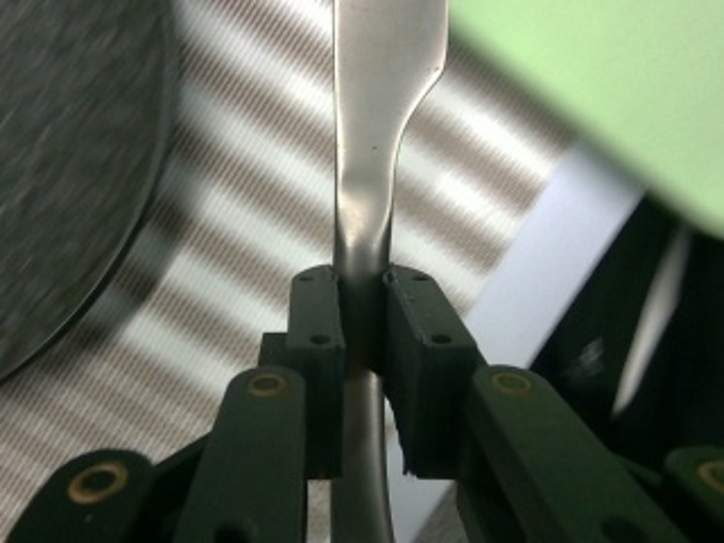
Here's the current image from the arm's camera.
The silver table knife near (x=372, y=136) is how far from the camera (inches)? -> Its depth is about 3.7 inches.
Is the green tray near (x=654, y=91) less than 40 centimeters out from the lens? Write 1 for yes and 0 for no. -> 1
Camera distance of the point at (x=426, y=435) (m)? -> Looks like 0.073 meters.
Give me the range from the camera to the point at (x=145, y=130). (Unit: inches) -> Estimated at 5.4 inches.
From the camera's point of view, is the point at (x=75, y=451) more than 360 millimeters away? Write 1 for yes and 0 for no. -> 0
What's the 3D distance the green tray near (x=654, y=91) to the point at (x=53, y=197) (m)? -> About 0.197 meters, straight-line.
